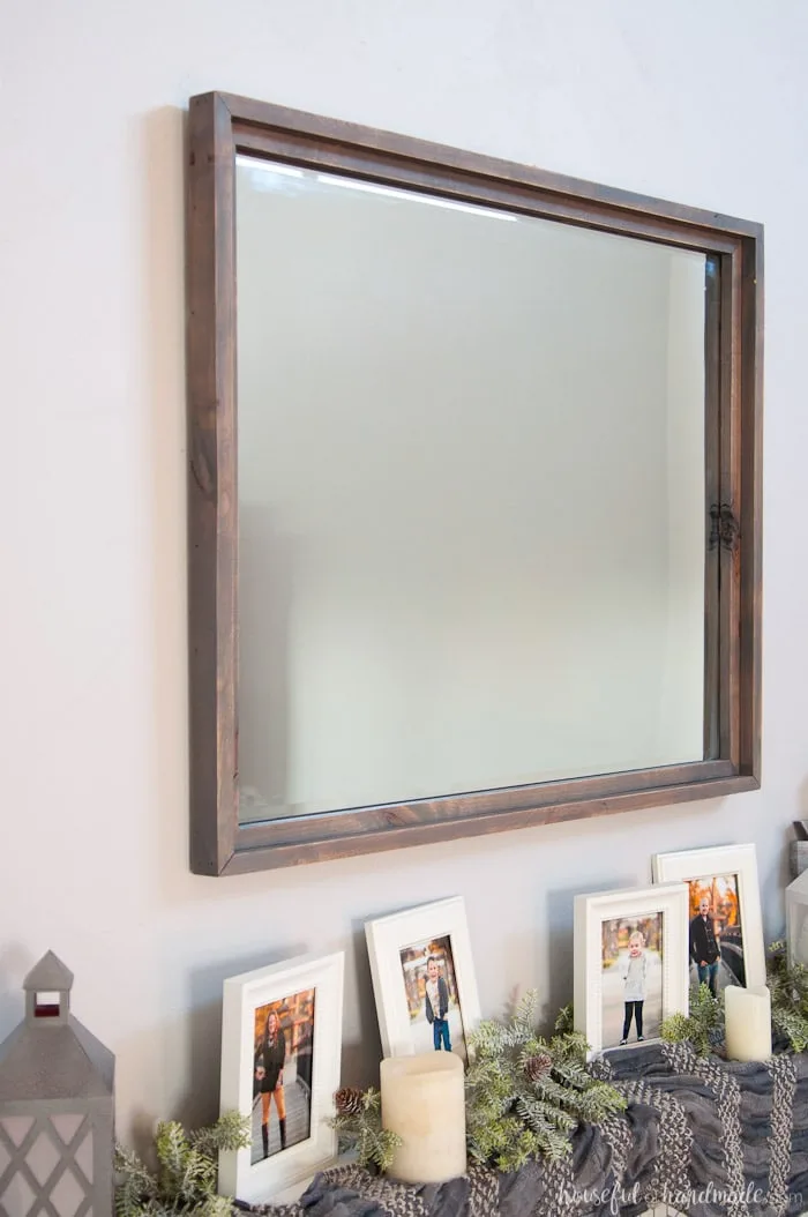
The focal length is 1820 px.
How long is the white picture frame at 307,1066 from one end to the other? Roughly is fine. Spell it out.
twenty-four centimetres
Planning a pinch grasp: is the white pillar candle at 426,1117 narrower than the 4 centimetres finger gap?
no
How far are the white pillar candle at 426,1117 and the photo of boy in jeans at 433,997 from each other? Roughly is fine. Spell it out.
seventeen centimetres
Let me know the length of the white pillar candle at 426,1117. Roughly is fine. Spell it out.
twelve centimetres
